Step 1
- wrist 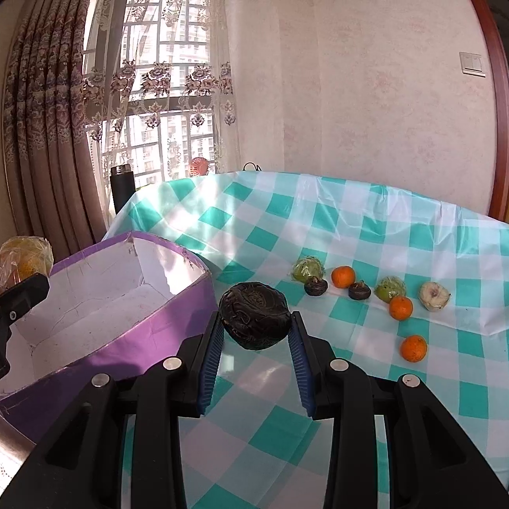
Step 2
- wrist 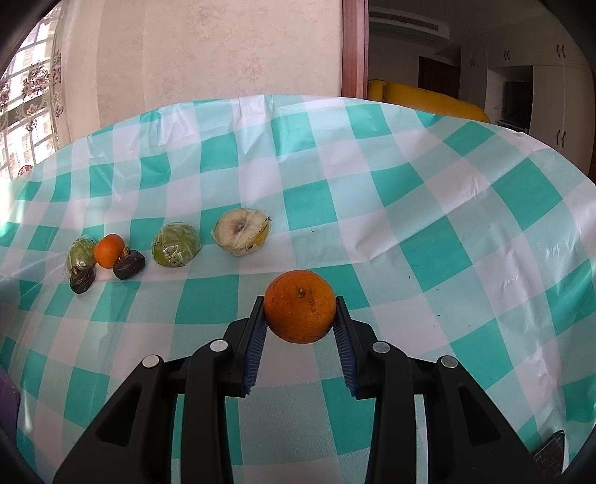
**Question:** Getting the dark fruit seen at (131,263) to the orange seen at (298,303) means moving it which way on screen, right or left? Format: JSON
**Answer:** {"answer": "right"}

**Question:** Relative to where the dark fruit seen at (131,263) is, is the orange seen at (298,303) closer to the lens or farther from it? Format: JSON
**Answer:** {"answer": "closer"}

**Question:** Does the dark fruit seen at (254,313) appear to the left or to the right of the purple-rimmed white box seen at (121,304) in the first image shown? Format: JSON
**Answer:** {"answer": "right"}

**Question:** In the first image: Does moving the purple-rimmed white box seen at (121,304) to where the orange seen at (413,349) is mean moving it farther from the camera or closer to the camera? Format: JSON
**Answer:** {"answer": "closer"}

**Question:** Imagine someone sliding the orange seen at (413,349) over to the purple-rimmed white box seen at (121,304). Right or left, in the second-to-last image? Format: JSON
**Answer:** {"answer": "left"}

